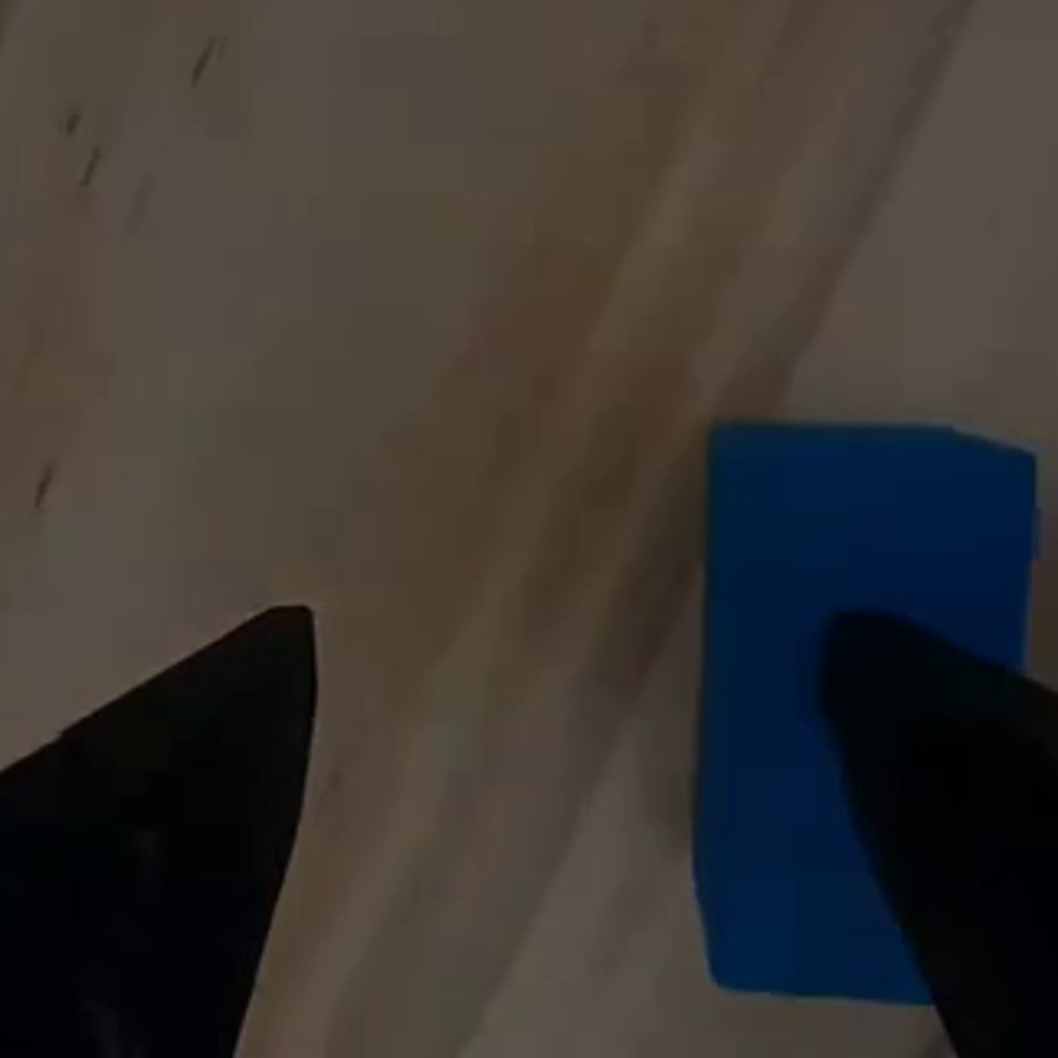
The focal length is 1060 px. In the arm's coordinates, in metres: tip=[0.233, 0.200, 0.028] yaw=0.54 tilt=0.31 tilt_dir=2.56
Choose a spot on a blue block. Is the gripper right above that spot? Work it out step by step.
Blue block: pixel (771, 699)
Spot straight below the gripper: (599, 610)
Error right in the picture ≈ 0.019 m
Error up in the picture ≈ -0.005 m
Picture right, in the arm's axes = (cos(yaw), sin(yaw)) = (cos(0.54), sin(0.54)) = (0.858, 0.514)
Picture up, in the arm's axes = (-sin(yaw), cos(yaw)) = (-0.514, 0.858)
Move = error right × picture right + error up × picture up = 0.019 × (0.858, 0.514) + (-0.005) × (-0.514, 0.858) = (0.019, 0.005) m
New position = tip + move = (0.233, 0.200) + (0.019, 0.005) = (0.252, 0.205) m
Distance to move = √(0.019² + 0.005²) = 0.01965 m
Lined up (within 0.02 m)? 0.01965 < 0.02, so yes
